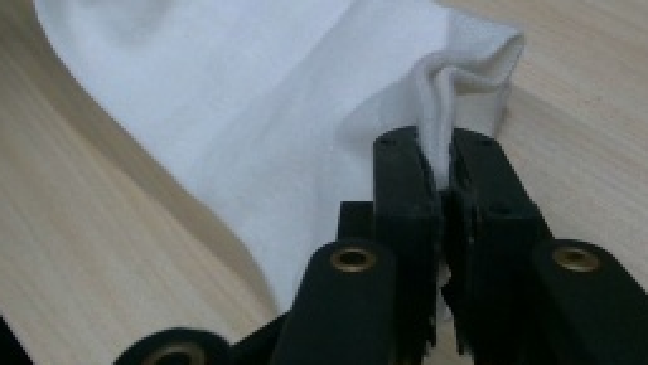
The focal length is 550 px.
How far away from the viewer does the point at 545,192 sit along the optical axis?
15.0 cm

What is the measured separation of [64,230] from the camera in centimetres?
18.2

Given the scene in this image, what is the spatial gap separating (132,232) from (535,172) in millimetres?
123

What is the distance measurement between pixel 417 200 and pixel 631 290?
0.100ft

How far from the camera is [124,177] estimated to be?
18.5 centimetres

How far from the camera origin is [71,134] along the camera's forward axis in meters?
0.198

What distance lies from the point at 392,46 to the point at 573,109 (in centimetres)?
6.6

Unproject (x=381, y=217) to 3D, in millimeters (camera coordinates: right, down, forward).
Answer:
(8, 5, 77)

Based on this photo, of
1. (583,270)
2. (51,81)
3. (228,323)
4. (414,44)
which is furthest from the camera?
(51,81)

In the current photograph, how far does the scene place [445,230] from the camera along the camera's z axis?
0.302ft

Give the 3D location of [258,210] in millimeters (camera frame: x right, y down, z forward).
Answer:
(-16, 7, 139)

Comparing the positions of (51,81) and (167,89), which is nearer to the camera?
(167,89)

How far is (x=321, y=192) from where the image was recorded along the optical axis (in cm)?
12.7

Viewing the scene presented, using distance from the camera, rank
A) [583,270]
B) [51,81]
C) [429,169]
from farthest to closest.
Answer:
[51,81]
[429,169]
[583,270]

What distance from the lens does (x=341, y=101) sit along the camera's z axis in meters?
0.133

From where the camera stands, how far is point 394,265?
7.1 centimetres

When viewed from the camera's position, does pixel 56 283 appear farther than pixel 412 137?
Yes

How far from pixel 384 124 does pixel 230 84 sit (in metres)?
0.065

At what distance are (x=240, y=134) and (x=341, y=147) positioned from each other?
1.63 inches

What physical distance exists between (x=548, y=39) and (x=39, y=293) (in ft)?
0.579

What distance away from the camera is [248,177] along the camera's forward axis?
14.5cm

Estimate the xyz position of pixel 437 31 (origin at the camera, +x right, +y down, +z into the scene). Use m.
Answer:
(0.027, -0.036, 0.125)

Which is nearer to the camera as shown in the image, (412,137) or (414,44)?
(412,137)
